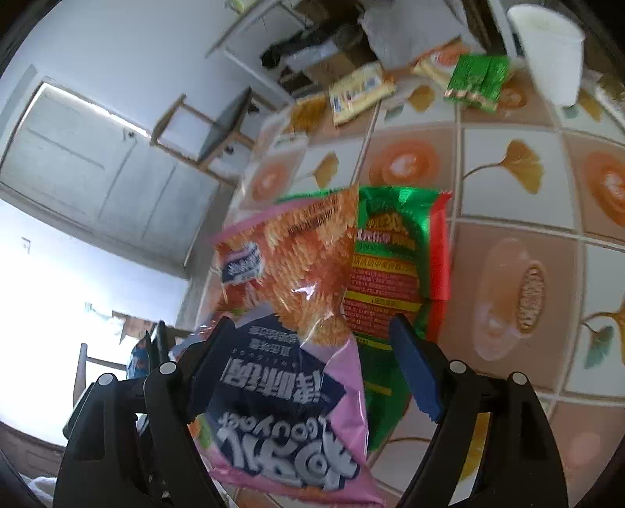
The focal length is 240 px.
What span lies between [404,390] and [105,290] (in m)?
1.786

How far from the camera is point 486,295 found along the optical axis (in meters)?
0.110

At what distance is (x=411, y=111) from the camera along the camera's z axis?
191 millimetres

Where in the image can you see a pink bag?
[289, 351]

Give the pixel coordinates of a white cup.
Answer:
(554,54)

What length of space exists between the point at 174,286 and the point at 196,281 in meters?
0.200

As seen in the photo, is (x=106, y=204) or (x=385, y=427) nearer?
(x=385, y=427)

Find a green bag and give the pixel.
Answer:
(395,269)

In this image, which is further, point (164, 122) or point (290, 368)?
point (164, 122)

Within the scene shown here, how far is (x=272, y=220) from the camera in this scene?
172 mm

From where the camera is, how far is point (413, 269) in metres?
0.138

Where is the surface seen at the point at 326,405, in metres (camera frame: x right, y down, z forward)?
(0.008, 0.073, 0.103)

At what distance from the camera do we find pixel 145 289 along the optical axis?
4.521ft

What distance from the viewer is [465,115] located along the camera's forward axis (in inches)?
5.88

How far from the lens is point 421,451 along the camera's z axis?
98mm

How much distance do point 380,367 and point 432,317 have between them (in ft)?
0.142

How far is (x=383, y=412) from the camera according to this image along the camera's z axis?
11.8 cm

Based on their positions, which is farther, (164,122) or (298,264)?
(164,122)

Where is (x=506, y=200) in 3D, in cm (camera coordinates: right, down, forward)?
(12.9, -3.8, 11.5)

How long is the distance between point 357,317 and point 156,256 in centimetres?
176.9
